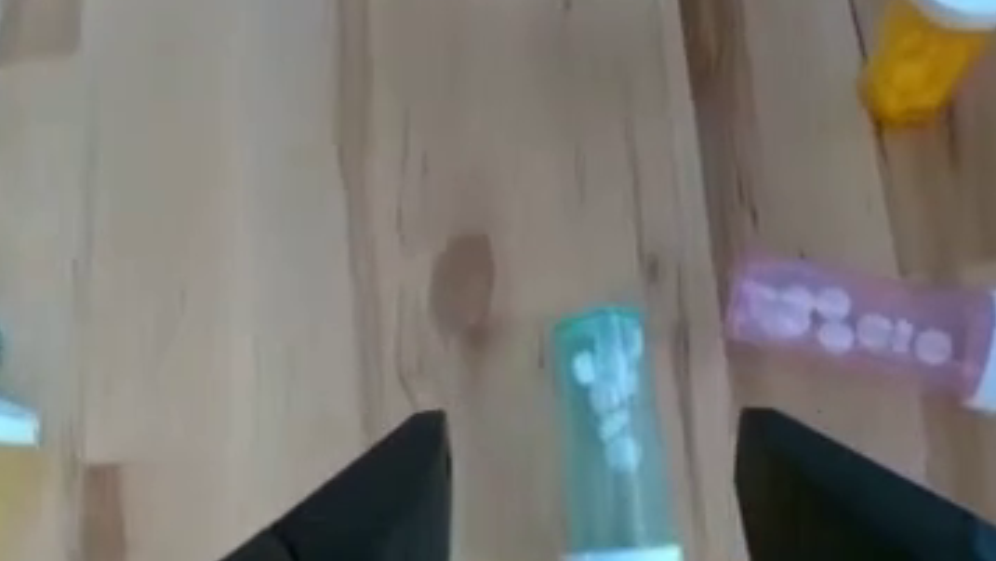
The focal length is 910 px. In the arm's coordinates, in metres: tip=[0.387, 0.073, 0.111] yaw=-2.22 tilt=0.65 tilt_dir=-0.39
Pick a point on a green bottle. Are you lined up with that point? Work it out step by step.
Green bottle: at (604, 453)
Where the gripper would land, going straight down: (657, 487)
Gap right in the image ≈ -0.012 m
Gap up in the image ≈ 0.008 m
Image right, in the arm's axes = (cos(yaw), sin(yaw)) = (cos(-2.22), sin(-2.22)) = (-0.605, -0.797)
Image up, in the arm's axes = (-sin(yaw), cos(yaw)) = (0.797, -0.605)
Move = gap right · image right + gap up · image up = -0.012 · (-0.605, -0.797) + 0.008 · (0.797, -0.605) = (0.014, 0.005) m
Goal = tip + move = (0.387, 0.073) + (0.014, 0.005) = (0.401, 0.078) m
Length of the move = √(0.014² + 0.005²) = 0.015 m
Lined up (within 0.02 m)? 0.015 < 0.02, so yes
